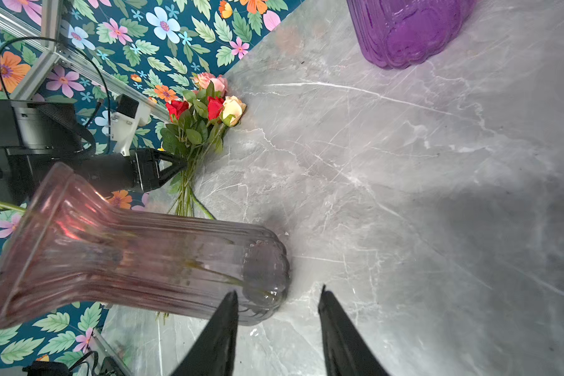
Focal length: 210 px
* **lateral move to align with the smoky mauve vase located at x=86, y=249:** Left 4.5 inches.
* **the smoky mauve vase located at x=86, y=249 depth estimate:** 5.0 inches.
